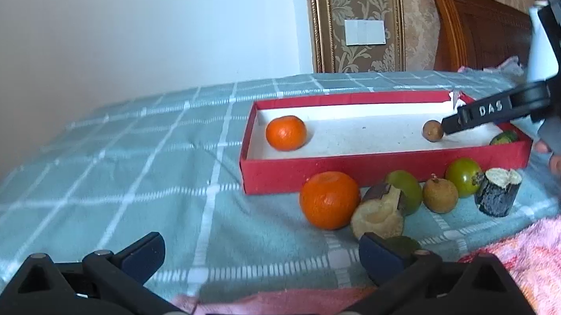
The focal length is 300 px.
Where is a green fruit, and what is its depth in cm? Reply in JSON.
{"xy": [504, 138], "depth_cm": 23.3}
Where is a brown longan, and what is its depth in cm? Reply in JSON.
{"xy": [432, 129], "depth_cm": 29.9}
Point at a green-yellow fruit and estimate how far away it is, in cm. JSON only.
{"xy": [464, 175], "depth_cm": 19.9}
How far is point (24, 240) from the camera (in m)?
0.210
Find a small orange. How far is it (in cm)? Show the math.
Location: (285, 133)
Opposite edges: (265, 136), (307, 130)
Span in the image = sqrt((307 - 265)^2 + (136 - 130)^2) = 42 px
True span ≈ 4.6 cm
Depth = focal length * true span / span in the image = 300 * 4.6 / 42 = 32.9 cm
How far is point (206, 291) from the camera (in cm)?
16.3
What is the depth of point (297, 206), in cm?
23.3
